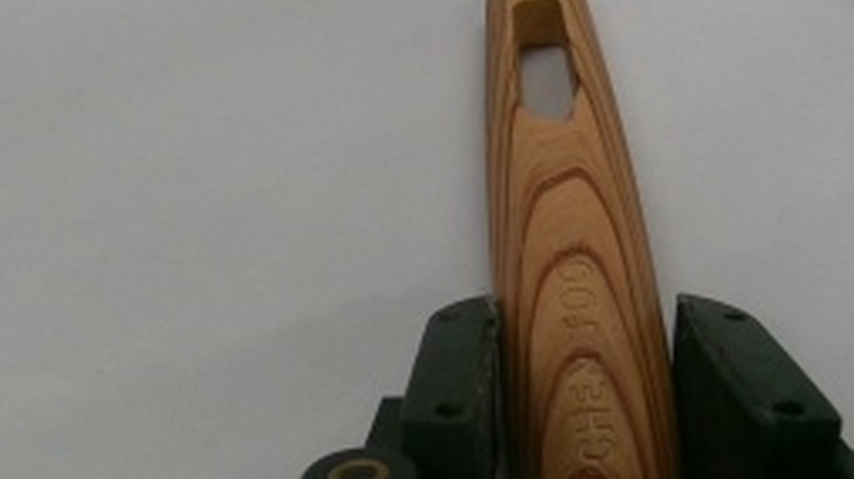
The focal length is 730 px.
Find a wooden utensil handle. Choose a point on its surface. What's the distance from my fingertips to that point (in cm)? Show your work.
Where the fingertips would meet: at (571, 366), depth ≈ 11.4 cm
Wooden utensil handle: at (587, 219), depth ≈ 9.4 cm
Forward = object depth - fingertip depth = 9.4 - 11.4 = -2.0 cm
Right of the fingertips ≈ 0.0 cm
Down from the fingertips ≈ -2.0 cm
Straight-line distance = sqrt(forward^2 + right^2 + down^2) = sqrt((-2.0)^2 + 0.0^2 + (-2.0)^2) = 2.8 cm
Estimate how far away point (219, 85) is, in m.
0.121
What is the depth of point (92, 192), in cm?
11.7
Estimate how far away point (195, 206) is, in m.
0.116
